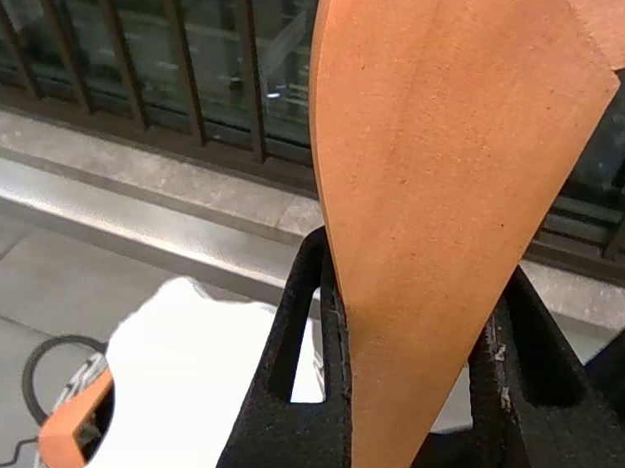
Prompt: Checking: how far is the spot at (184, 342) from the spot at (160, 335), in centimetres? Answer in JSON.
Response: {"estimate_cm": 3.4}

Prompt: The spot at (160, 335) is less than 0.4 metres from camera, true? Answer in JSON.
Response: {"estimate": false}

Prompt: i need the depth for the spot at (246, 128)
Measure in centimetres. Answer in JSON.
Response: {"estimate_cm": 100.6}

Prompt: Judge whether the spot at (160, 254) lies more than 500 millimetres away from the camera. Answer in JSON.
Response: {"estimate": true}

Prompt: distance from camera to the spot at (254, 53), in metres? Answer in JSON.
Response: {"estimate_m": 0.873}

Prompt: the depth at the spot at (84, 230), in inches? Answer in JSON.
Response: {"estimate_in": 50.7}

